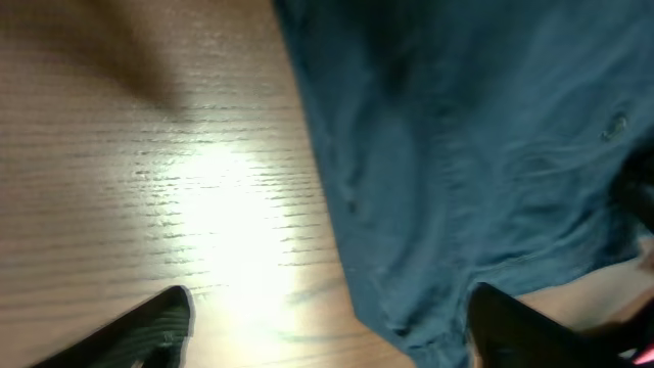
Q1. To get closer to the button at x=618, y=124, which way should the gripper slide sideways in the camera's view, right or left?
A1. right

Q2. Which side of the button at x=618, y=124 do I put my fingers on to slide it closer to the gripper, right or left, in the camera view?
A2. right

